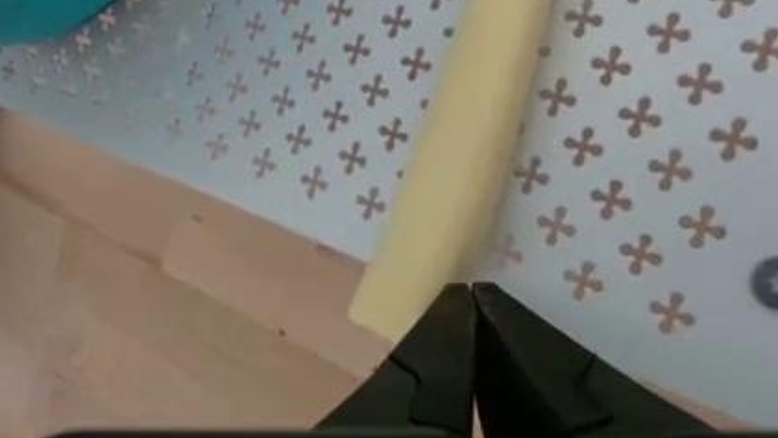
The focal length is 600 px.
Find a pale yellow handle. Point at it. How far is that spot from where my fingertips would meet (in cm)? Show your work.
Where the fingertips would meet: pixel (467, 307), depth ≈ 10.9 cm
Pale yellow handle: pixel (453, 180), depth ≈ 11.3 cm
Ahead = object depth - fingertip depth = 11.3 - 10.9 = 0.4 cm
Right of the fingertips ≈ -0.2 cm
Down from the fingertips ≈ -2.3 cm
Total distance = √(ahead² + right² + down²) = √(0.4² + (-0.2)² + (-2.3)²) = 2.3 cm
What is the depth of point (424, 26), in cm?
13.1
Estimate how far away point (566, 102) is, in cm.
11.6
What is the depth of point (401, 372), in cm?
7.0
